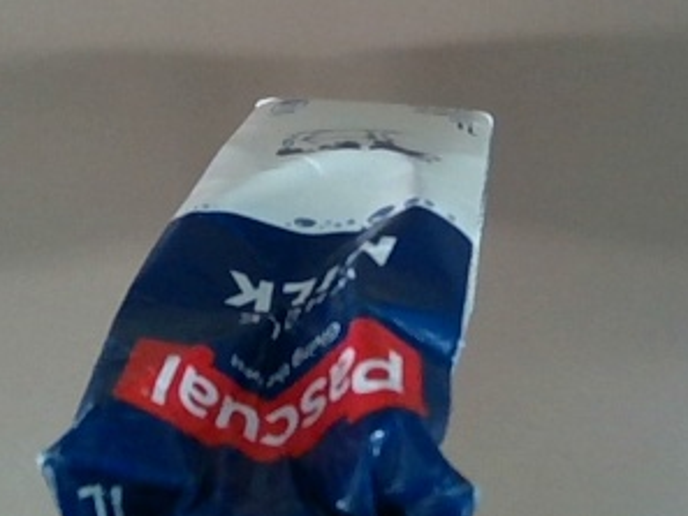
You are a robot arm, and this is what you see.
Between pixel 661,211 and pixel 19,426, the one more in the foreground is pixel 661,211.
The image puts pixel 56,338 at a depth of 44 cm.
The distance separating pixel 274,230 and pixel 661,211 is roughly 29 cm.
